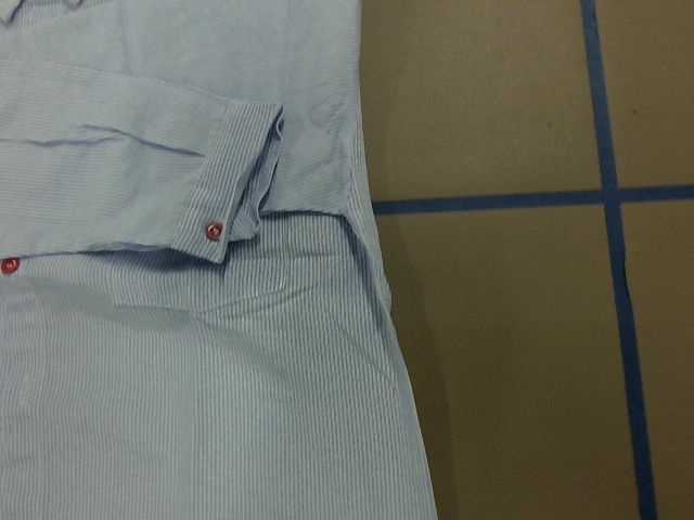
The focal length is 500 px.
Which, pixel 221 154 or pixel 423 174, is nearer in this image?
pixel 221 154

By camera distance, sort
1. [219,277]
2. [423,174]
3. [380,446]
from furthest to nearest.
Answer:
[423,174]
[219,277]
[380,446]

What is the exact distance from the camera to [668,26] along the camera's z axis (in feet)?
1.061

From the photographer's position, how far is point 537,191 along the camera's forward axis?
0.312m

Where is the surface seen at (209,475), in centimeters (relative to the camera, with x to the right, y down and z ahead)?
(-7.6, 11.9, 27.5)

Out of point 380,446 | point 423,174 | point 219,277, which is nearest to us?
point 380,446

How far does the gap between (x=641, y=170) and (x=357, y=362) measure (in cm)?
21.0

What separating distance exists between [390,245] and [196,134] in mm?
136

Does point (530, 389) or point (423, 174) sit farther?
point (423, 174)

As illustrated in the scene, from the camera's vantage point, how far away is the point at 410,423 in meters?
0.270

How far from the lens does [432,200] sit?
0.318m

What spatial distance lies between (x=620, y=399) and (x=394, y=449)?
0.135 m

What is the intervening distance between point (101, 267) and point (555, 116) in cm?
29.7

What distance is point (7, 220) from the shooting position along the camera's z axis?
31.0 centimetres

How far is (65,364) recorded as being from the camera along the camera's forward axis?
0.297 m

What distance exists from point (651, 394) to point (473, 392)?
10.0cm

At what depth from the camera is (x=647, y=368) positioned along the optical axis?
0.945ft

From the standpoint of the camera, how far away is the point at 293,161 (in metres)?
0.298

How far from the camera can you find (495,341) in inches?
11.78

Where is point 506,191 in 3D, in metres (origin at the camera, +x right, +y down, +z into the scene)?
(0.099, -0.042, 0.314)

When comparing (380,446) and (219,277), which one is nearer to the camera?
(380,446)

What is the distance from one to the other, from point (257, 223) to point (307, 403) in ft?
0.350

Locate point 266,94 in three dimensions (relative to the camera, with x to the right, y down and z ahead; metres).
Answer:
(-0.051, -0.101, 0.310)
